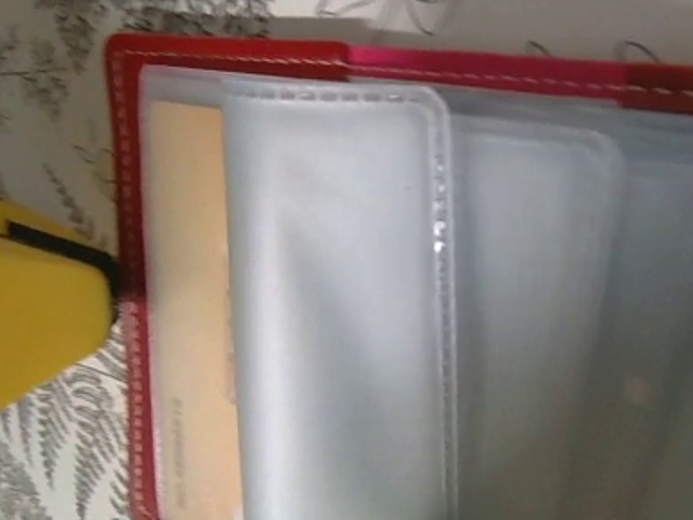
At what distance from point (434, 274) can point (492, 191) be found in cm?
1.5

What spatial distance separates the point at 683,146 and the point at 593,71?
14mm

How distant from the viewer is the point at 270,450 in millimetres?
127

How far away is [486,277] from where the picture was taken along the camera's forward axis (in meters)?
0.094

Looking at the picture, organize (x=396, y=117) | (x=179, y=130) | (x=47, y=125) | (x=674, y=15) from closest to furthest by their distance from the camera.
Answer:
(x=674, y=15) → (x=396, y=117) → (x=179, y=130) → (x=47, y=125)

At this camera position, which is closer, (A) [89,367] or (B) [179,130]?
(B) [179,130]

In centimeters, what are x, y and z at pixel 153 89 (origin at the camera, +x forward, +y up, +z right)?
(13.9, 3.1, -3.5)

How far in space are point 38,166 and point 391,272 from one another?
11.8cm

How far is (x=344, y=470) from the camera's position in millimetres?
115

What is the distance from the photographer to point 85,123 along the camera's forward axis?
16.5cm

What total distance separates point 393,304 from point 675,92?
1.90 inches

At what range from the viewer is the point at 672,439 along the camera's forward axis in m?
0.079

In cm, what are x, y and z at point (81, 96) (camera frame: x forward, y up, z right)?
(16.4, 3.5, -5.7)

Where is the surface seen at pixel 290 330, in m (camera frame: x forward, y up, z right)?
(0.119, -0.012, -0.009)

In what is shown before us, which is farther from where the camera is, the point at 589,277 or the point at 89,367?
the point at 89,367

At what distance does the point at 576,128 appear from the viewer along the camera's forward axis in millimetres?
83

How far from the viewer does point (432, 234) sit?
98 millimetres

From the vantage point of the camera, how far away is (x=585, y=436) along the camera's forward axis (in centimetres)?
8.7

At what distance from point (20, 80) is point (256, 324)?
0.333 ft

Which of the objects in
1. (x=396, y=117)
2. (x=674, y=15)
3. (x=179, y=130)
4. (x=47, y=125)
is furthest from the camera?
(x=47, y=125)

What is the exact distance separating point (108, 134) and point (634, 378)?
0.123 m

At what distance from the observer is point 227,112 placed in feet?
0.402

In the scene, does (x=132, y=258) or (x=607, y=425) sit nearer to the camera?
(x=607, y=425)
